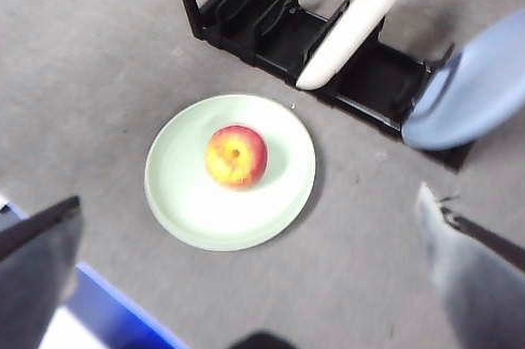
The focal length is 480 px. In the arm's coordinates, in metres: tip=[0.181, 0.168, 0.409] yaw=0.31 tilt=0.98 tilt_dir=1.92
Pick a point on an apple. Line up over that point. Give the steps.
Apple: pixel (237, 156)
Going straight down, the gripper lands: below the picture
Offset right in the picture ≈ -0.036 m
Offset up in the picture ≈ 0.211 m
Picture right, in the arm's axes = (cos(yaw), sin(yaw)) = (cos(0.31), sin(0.31)) = (0.952, 0.305)
Picture up, in the arm's axes = (-sin(yaw), cos(yaw)) = (-0.305, 0.952)
Move = offset right · picture right + offset up · picture up = -0.036 · (0.952, 0.305) + 0.211 · (-0.305, 0.952) = (-0.099, 0.190) m
Goal = tip + move = (0.181, 0.168) + (-0.099, 0.190) = (0.082, 0.358) m
Length of the move = √((-0.099)² + 0.190²) = 0.214 m
Lined up before the move (within 0.02 m)? 0.214 ≥ 0.02, so no
